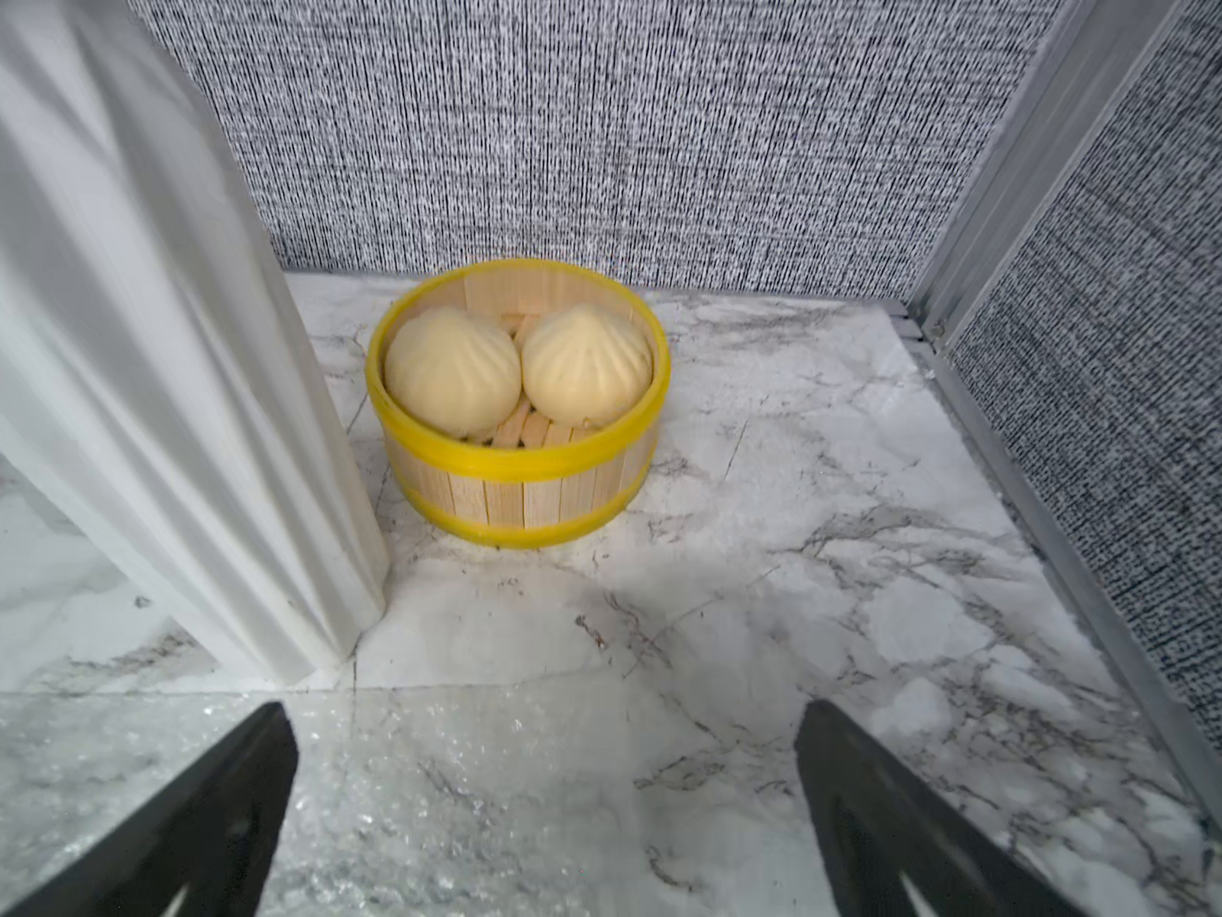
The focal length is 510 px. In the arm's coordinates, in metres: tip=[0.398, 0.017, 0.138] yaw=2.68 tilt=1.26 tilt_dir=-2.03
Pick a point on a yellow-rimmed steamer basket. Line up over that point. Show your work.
Yellow-rimmed steamer basket: pixel (515, 476)
Where the gripper would land: (544, 865)
Error right in the image ≈ -0.017 m
Error up in the image ≈ 0.119 m
Image right, in the arm's axes = (cos(yaw), sin(yaw)) = (cos(2.68), sin(2.68)) = (-0.895, 0.445)
Image up, in the arm's axes = (-sin(yaw), cos(yaw)) = (-0.445, -0.895)
Move = error right × image right + error up × image up = -0.017 × (-0.895, 0.445) + 0.119 × (-0.445, -0.895) = (-0.038, -0.114) m
Target = tip + move = (0.398, 0.017) + (-0.038, -0.114) = (0.360, -0.097) m
Length of the move = √((-0.038)² + (-0.114)²) = 0.120 m
Lined up already (within 0.02 m)? 0.120 ≥ 0.02, so no
